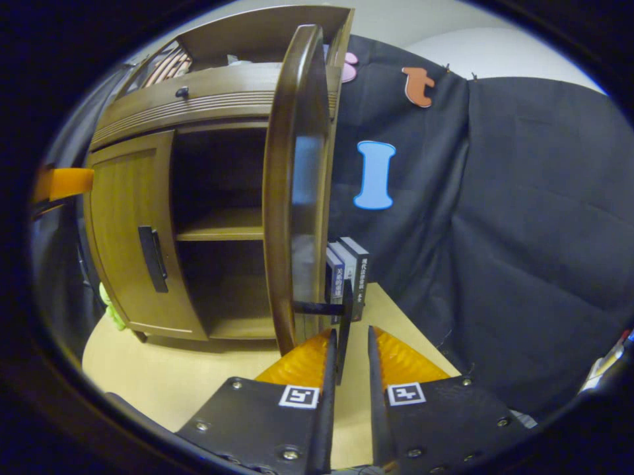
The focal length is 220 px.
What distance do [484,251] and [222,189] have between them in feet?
3.31

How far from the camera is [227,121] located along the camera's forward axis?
266mm

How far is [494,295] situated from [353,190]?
758mm

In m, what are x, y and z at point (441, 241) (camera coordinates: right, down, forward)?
(0.611, 0.022, 0.916)

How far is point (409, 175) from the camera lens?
773 millimetres

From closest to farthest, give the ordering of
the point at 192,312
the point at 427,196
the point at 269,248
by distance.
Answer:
the point at 269,248, the point at 192,312, the point at 427,196

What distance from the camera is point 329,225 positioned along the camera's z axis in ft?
2.62

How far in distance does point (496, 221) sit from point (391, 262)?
1.671 feet

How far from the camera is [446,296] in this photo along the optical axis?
0.93 metres

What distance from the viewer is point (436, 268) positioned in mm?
960

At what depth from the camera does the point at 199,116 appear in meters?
0.24

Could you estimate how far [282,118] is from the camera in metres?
0.09

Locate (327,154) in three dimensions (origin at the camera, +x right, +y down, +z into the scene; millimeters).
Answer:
(13, -142, 295)

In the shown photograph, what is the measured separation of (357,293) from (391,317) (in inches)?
7.14

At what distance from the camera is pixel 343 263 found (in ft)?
1.78

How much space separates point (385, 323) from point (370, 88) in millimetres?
980

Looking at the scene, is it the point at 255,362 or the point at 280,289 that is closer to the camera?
the point at 280,289

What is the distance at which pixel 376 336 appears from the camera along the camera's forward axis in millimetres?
115

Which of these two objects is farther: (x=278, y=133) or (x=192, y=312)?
(x=192, y=312)

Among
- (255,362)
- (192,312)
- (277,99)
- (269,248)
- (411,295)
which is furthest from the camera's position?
(411,295)

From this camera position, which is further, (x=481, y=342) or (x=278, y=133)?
(x=481, y=342)

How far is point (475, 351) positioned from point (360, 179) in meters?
1.03

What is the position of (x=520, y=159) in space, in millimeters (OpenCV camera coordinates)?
(717, -342, 447)
